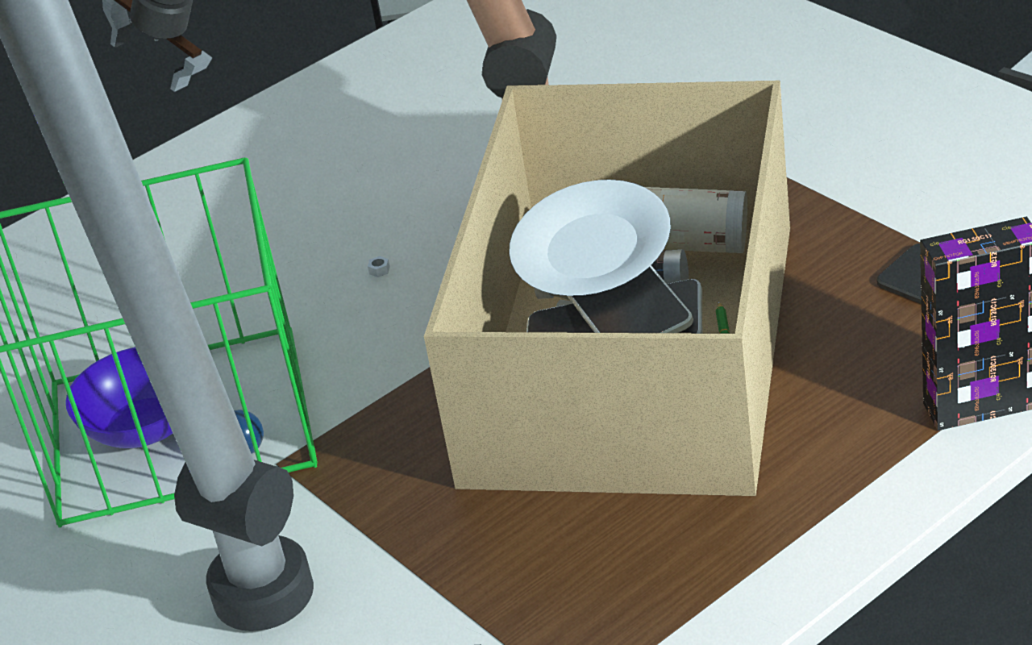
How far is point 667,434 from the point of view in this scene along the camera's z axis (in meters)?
1.720

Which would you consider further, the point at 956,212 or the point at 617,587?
the point at 956,212

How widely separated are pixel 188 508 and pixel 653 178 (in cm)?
61.2

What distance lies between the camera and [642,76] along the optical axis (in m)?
2.293

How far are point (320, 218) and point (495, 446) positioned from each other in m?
0.487

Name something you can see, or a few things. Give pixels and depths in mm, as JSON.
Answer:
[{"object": "nut", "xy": [378, 266], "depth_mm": 2062}]

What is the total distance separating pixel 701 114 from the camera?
1.962 m

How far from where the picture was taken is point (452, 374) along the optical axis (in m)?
1.720

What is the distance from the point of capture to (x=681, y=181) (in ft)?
6.611

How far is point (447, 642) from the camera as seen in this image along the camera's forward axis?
1662 millimetres

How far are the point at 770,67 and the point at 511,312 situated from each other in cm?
48.5

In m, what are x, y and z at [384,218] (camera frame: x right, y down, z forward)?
(-0.135, -0.108, 2.145)

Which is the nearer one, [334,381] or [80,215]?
[80,215]

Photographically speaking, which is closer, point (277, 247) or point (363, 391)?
point (363, 391)

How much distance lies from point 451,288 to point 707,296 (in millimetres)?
310

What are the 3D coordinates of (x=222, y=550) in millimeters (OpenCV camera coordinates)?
(-236, 183, 1674)

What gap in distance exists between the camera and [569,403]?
171.7 cm

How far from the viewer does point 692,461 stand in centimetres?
173.4
